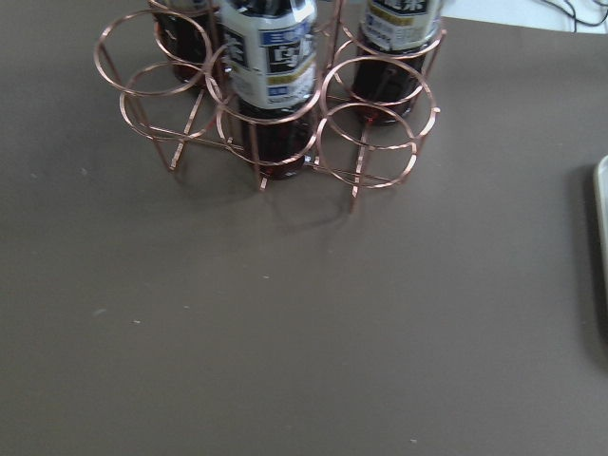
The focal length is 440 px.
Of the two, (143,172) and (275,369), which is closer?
(275,369)

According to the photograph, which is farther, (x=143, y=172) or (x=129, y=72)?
(x=129, y=72)

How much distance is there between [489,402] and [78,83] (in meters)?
0.500

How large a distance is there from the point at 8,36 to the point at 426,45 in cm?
44.4

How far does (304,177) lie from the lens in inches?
17.15

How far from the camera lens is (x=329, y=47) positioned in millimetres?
471

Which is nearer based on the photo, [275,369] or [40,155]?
[275,369]

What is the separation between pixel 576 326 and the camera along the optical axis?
39.4 centimetres

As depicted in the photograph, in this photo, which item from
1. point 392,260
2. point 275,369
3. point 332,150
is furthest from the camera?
point 332,150

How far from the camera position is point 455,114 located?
47.3cm

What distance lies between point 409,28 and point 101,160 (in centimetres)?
30.6

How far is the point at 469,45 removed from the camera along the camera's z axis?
0.511m

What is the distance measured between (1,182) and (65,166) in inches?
2.32

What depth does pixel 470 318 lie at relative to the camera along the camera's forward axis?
0.392 meters

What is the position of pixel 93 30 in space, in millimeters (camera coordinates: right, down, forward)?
(-234, -222, 488)

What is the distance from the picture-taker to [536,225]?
42.9 centimetres

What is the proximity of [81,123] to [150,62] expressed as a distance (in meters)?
0.100

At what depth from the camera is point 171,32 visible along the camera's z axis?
0.401 m

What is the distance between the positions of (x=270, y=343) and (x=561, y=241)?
0.963 ft

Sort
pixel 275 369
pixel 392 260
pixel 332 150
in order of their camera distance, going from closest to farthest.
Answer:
pixel 275 369
pixel 392 260
pixel 332 150

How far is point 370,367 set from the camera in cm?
37.2

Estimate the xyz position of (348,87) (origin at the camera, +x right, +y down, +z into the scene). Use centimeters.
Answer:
(4.7, -15.2, 47.0)

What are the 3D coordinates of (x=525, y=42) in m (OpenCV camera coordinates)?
(0.260, -0.221, 0.518)
